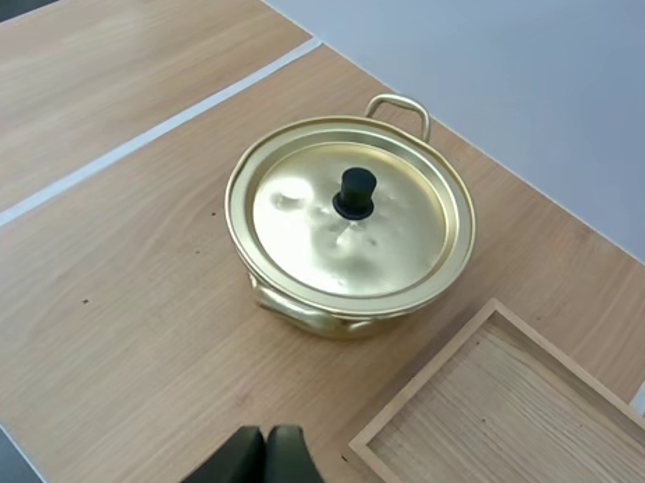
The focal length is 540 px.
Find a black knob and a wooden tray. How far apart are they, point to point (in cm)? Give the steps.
Black knob: at (357, 191), depth ≈ 34.0 cm
Wooden tray: at (549, 451), depth ≈ 36.1 cm
Gap in the image plane ≈ 21.4 cm
Depth gap = 36.1 − 34.0 = 2.1 cm
Straight-line distance = √(gap in the image plane² + depth gap²) = √(21.4² + 2.1²) = 21.5 cm
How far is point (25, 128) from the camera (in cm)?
46.7
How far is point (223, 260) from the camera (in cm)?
42.1
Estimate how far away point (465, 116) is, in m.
0.505
